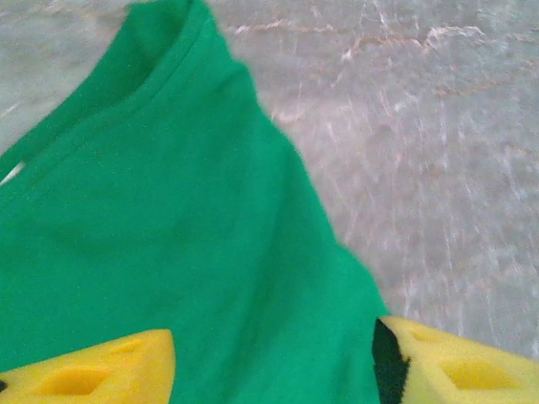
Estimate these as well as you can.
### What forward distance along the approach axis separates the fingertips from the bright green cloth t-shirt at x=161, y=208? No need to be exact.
7 centimeters

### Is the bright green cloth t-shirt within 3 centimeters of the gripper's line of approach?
No

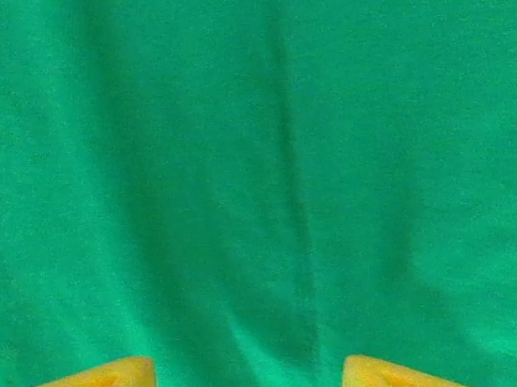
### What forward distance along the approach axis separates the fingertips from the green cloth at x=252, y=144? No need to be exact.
4 centimeters

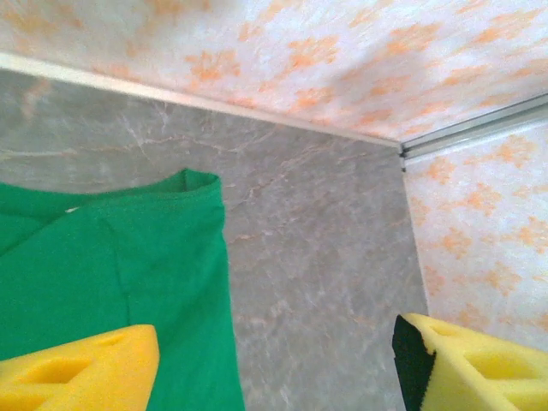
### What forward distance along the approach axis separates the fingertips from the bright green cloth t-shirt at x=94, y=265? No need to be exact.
13 centimeters

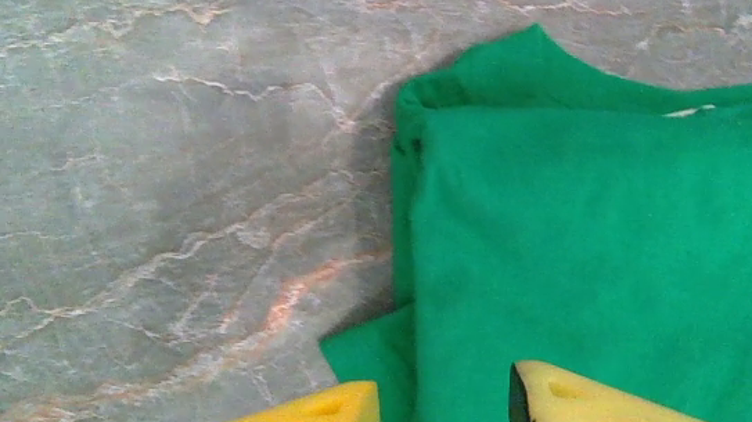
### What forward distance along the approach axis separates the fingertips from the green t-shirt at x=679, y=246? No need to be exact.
9 centimeters

